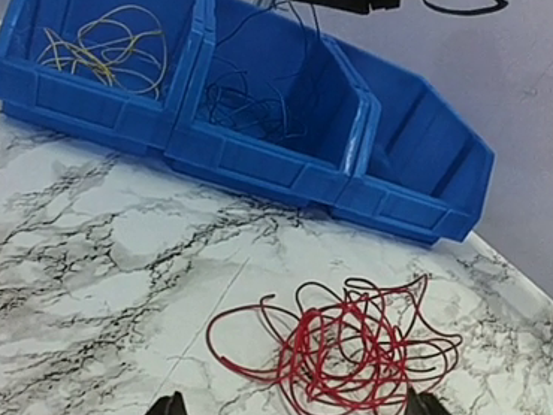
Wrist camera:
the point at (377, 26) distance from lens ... 695mm
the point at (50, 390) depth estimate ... 221mm
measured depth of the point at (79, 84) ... 347mm
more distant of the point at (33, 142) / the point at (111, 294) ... The point at (33, 142)
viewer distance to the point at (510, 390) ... 363mm
